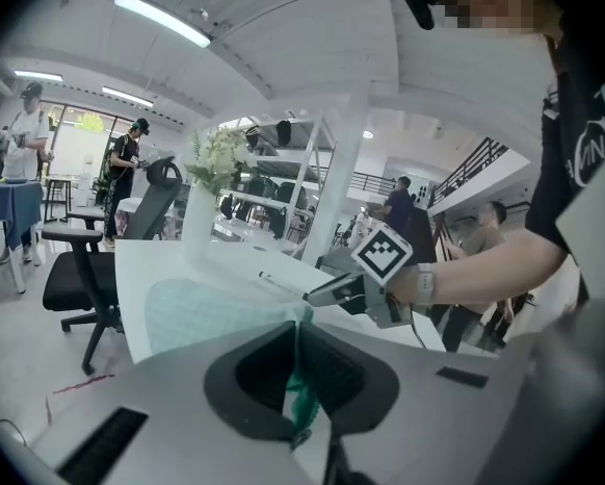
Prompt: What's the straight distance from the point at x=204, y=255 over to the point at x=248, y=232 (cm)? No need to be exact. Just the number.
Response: 130

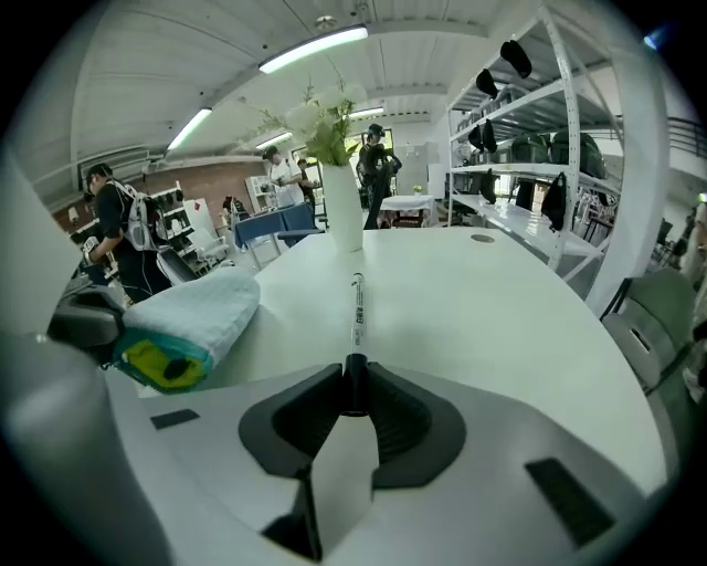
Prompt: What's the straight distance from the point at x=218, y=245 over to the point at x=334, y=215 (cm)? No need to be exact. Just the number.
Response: 360

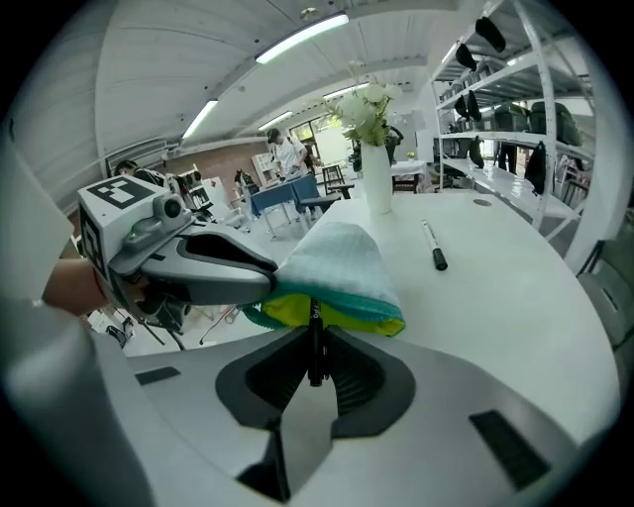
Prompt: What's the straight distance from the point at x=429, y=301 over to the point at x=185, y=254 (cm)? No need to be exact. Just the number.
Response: 26

